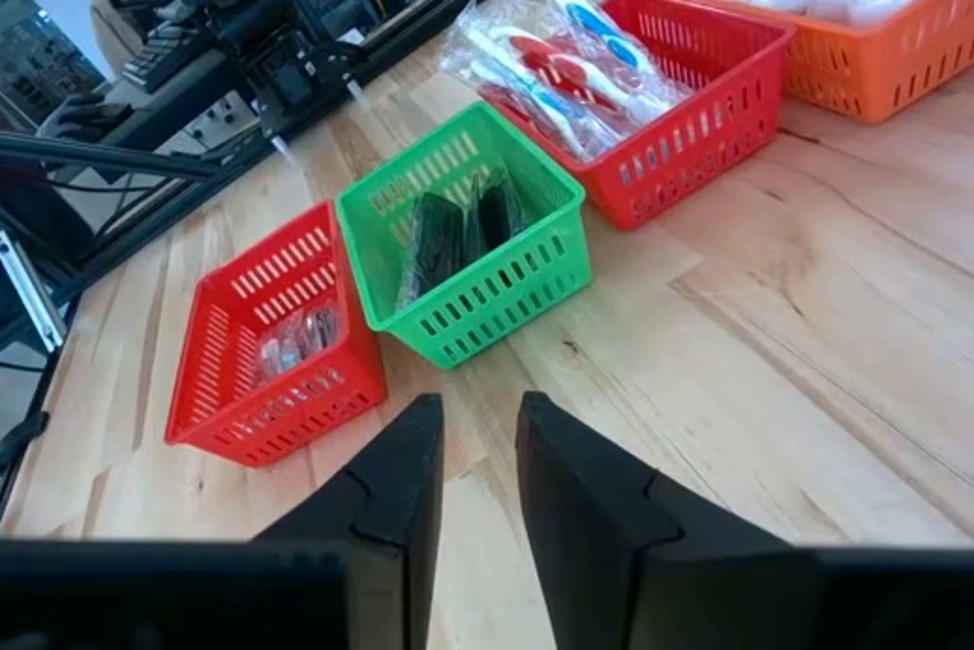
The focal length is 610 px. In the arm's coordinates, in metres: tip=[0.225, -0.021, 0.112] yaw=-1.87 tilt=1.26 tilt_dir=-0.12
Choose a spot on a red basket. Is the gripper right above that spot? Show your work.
Red basket: pixel (248, 417)
Going straight down, the gripper lands: below the picture
Error right in the picture ≈ -0.163 m
Error up in the picture ≈ 0.127 m
Picture right, in the arm's axes = (cos(yaw), sin(yaw)) = (cos(-1.87), sin(-1.87)) = (-0.295, -0.956)
Picture up, in the arm's axes = (-sin(yaw), cos(yaw)) = (0.956, -0.295)
Move = error right × picture right + error up × picture up = -0.163 × (-0.295, -0.956) + 0.127 × (0.956, -0.295) = (0.169, 0.118) m
New position = tip + move = (0.225, -0.021) + (0.169, 0.118) = (0.394, 0.097) m
Distance to move = √(0.169² + 0.118²) = 0.206 m
Lined up (within 0.02 m)? 0.206 ≥ 0.02, so no
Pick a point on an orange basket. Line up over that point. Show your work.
Orange basket: pixel (862, 70)
Going straight down, the gripper lands: below the picture
Error right in the picture ≈ 0.149 m
Error up in the picture ≈ 0.187 m
Picture right, in the arm's axes = (cos(yaw), sin(yaw)) = (cos(-1.87), sin(-1.87)) = (-0.295, -0.956)
Picture up, in the arm's axes = (-sin(yaw), cos(yaw)) = (0.956, -0.295)
Move = error right × picture right + error up × picture up = 0.149 × (-0.295, -0.956) + 0.187 × (0.956, -0.295) = (0.135, -0.198) m
New position = tip + move = (0.225, -0.021) + (0.135, -0.198) = (0.360, -0.219) m
Distance to move = √(0.135² + (-0.198)²) = 0.240 m
Lined up before moving (within 0.02 m)? 0.240 ≥ 0.02, so no
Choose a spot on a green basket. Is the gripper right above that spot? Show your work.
Green basket: pixel (532, 273)
Going straight down, the gripper lands: below the picture
Error right in the picture ≈ -0.007 m
Error up in the picture ≈ 0.155 m
Picture right, in the arm's axes = (cos(yaw), sin(yaw)) = (cos(-1.87), sin(-1.87)) = (-0.295, -0.956)
Picture up, in the arm's axes = (-sin(yaw), cos(yaw)) = (0.956, -0.295)
Move = error right × picture right + error up × picture up = -0.007 × (-0.295, -0.956) + 0.155 × (0.956, -0.295) = (0.150, -0.039) m
New position = tip + move = (0.225, -0.021) + (0.150, -0.039) = (0.375, -0.060) m
Distance to move = √(0.150² + (-0.039)²) = 0.155 m
Lined up (within 0.02 m)? 0.155 ≥ 0.02, so no
